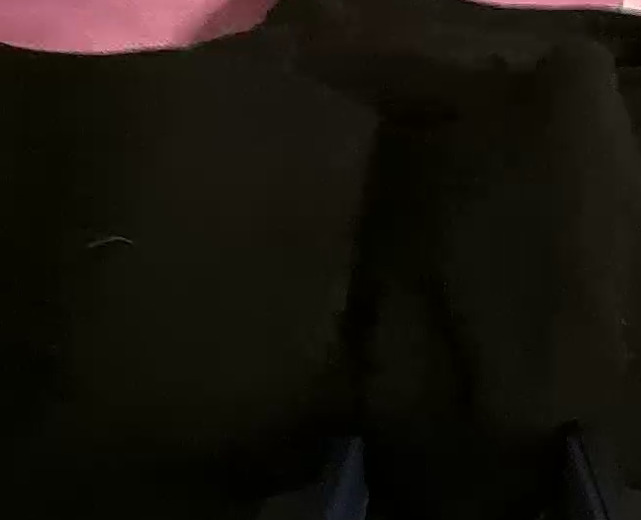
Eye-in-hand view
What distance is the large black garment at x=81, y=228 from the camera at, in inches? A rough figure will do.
about 6 in

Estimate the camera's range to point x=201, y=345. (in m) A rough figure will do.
about 0.13 m

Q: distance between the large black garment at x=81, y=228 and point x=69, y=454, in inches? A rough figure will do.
about 2 in

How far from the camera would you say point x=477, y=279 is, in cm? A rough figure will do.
about 13 cm

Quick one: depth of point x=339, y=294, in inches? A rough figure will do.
about 5 in

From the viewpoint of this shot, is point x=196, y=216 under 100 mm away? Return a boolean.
false

